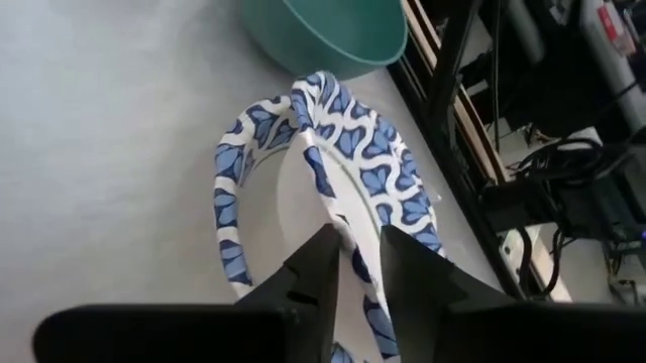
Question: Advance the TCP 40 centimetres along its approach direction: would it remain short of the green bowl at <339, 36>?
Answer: Nope

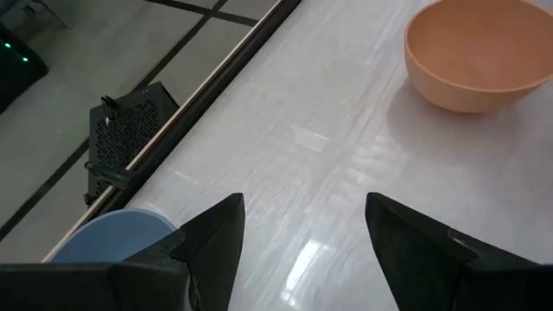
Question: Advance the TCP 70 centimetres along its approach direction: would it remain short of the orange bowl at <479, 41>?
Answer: Nope

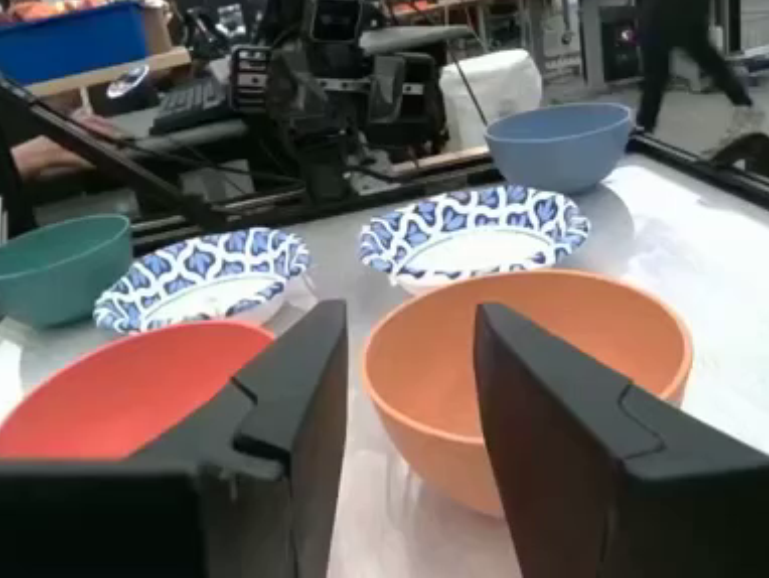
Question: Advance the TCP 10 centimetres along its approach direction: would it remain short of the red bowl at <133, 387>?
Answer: Yep

